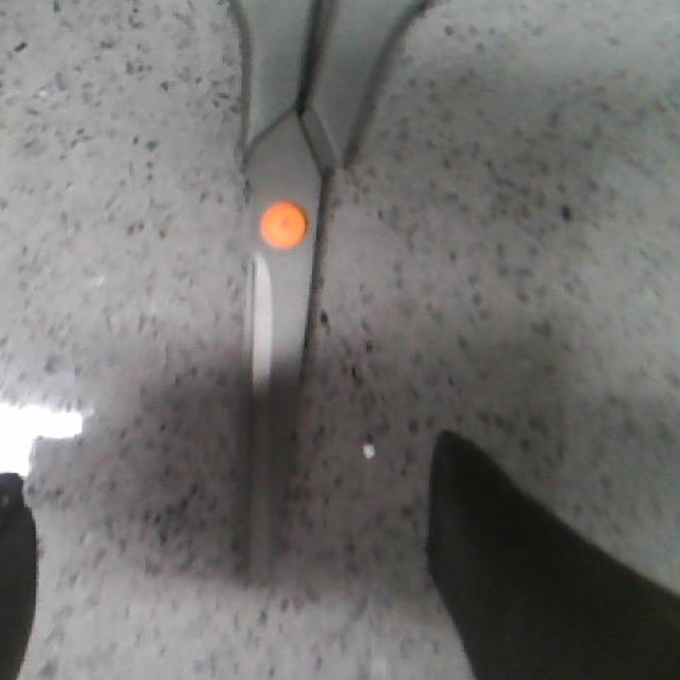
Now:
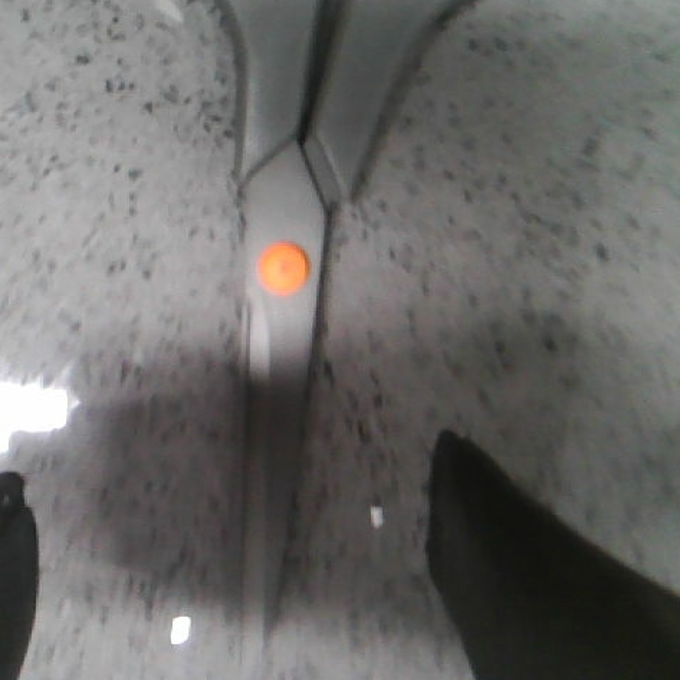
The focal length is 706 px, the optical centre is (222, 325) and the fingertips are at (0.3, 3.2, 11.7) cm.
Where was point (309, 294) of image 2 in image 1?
[307, 247]
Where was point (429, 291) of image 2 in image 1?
[413, 247]
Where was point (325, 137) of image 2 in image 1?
[321, 109]
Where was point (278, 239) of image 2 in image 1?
[279, 199]
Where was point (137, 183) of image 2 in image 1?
[154, 153]
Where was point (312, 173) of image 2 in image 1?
[310, 141]
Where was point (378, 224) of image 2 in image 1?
[368, 188]
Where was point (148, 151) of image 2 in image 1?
[164, 124]
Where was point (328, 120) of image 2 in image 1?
[323, 93]
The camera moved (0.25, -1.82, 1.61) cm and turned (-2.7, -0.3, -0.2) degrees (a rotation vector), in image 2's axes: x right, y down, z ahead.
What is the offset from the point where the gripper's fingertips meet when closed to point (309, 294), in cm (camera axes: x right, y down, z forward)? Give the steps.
Same point in image 1: (307, 247)
Lens distortion: small
With the camera's turn undone = (307, 247) rotated by (2.7, 0.3, 0.2) degrees = (312, 213)
Shift in y = 213 − 294 = -81 px
Pixels from centre = 213 − 325 = -112 px
Depth = (focal length × move down − pixels from centre × move ahead) ÷ shift = (706 × (-1.82) − (-112) × 1.61) ÷ (-81) = (-1284.92 − (-180.32)) ÷ (-81) = -1104.6 ÷ (-81) = 13.6 cm
Right of the camera = (x − centre x) × depth ÷ focal length = (309 − 222) × 13.6 ÷ 706 = 1.7 cm
Down from the camera = (y − centre y) × depth ÷ focal length = (294 − 325) × 13.6 ÷ 706 = -0.6 cm
Offset = (right, down, depth) − fingertips = (1.7, -0.6, 13.6) − (0.3, 3.2, 11.7) = (1.4, -3.8, 1.9) cm
Is that point where the fingertips would close? no
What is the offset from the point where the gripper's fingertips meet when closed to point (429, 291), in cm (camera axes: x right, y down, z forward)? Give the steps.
Same point in image 1: (413, 247)
Lens distortion: small
With the camera's turn undone = (413, 247) rotated by (2.7, 0.3, 0.2) degrees = (419, 214)
Shift in y = 214 − 291 = -77 px
Pixels from centre = 214 − 325 = -111 px
Depth = (focal length × move down − pixels from centre × move ahead) ÷ shift = (706 × (-1.82) − (-111) × 1.61) ÷ (-77) = (-1284.92 − (-178.71)) ÷ (-77) = -1106.21 ÷ (-77) = 14.4 cm
Right of the camera = (x − centre x) × depth ÷ focal length = (429 − 222) × 14.4 ÷ 706 = 4.2 cm
Down from the camera = (y − centre y) × depth ÷ focal length = (291 − 325) × 14.4 ÷ 706 = -0.7 cm
Offset = (right, down, depth) − fingertips = (4.2, -0.7, 14.4) − (0.3, 3.2, 11.7) = (3.9, -3.9, 2.7) cm
Is that point where the fingertips would close? no
